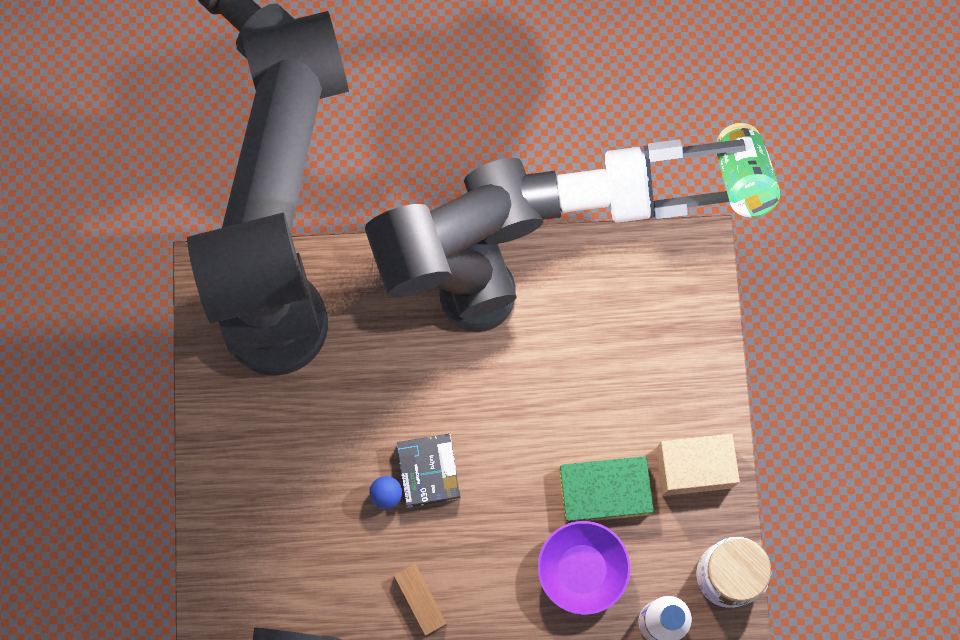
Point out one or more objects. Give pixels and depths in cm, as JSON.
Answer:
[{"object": "ball", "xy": [385, 492], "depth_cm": 203.6}, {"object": "jar", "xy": [748, 172], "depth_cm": 191.5}]

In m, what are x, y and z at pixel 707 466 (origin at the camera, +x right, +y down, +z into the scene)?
(0.293, 0.188, 2.025)

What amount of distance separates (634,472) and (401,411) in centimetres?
32.0

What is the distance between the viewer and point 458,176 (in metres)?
2.85

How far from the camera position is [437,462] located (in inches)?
81.19

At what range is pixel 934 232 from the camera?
2.83 metres

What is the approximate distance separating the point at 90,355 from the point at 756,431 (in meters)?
1.18

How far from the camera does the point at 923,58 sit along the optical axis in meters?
2.91

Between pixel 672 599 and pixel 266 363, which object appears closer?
pixel 672 599

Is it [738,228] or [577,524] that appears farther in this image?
[738,228]

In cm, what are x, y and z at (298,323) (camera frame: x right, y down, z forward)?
(-22.8, 0.4, 197.9)

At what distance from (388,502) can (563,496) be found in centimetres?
22.8

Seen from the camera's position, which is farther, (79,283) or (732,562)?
(79,283)

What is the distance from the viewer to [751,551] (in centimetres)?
197.1

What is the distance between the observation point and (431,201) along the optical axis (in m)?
2.84

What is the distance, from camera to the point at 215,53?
2904 millimetres

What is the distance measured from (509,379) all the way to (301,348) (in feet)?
0.92

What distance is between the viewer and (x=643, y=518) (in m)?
2.07
